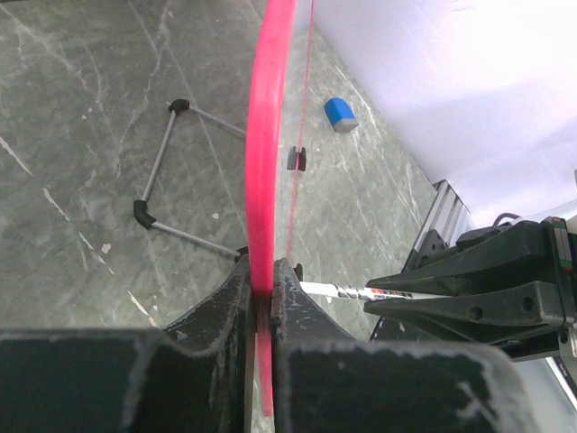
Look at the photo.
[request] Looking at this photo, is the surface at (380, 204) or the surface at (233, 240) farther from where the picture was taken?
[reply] the surface at (380, 204)
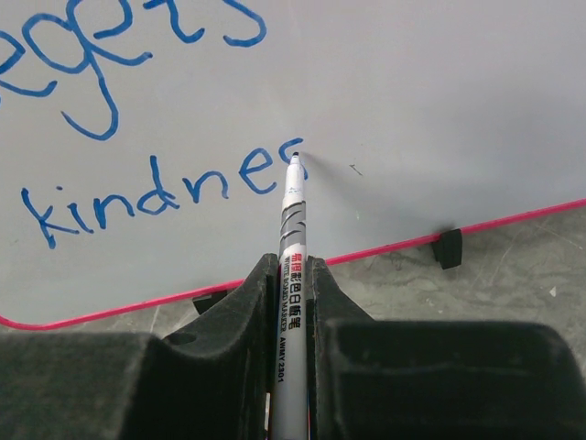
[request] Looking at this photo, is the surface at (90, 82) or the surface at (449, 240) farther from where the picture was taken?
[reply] the surface at (449, 240)
